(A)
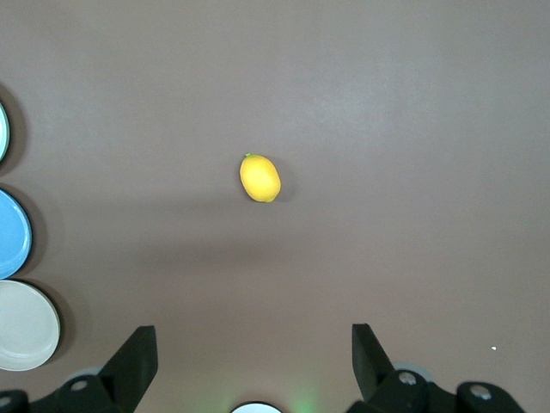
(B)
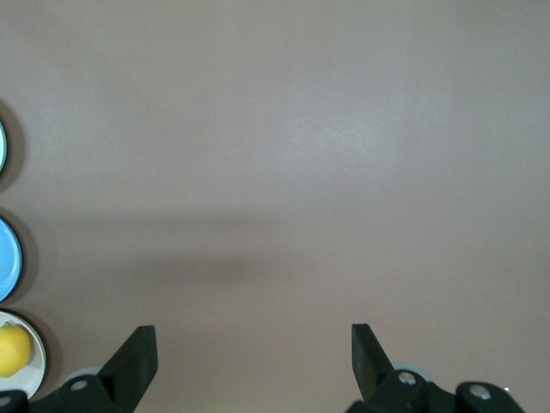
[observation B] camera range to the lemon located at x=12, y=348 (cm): 58
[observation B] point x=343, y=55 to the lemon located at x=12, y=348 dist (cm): 77
